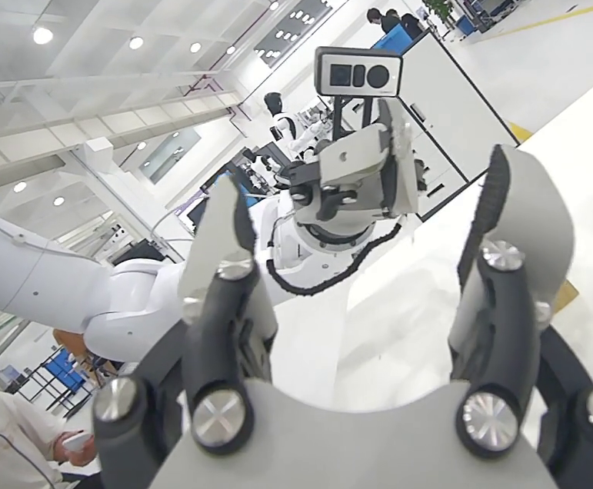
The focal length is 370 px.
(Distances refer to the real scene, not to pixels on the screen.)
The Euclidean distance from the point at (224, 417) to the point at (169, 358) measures 1.3 in.
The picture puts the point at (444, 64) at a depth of 72.4 in.
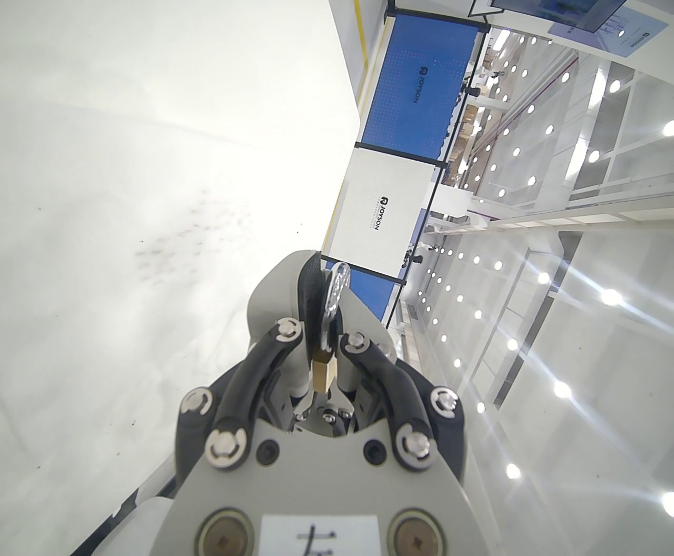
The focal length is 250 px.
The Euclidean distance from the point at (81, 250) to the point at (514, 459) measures 380.6 in.
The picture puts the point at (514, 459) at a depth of 255.7 in.
